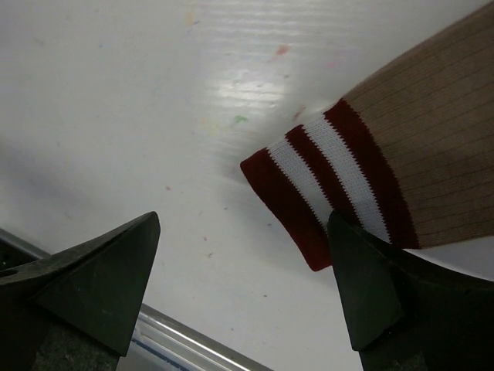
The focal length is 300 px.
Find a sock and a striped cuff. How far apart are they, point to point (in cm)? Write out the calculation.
Sock: pixel (398, 158), depth ≈ 12.4 cm
Striped cuff: pixel (328, 165), depth ≈ 14.0 cm
Offset across the image ≈ 2.5 cm
Depth offset = 14.0 - 12.4 = 1.6 cm
Straight-line distance = √(offset across the image² + depth offset²) = √(2.5² + 1.6²) = 3.0 cm
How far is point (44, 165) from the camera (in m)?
0.27
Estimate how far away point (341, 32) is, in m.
0.11
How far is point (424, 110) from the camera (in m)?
0.11
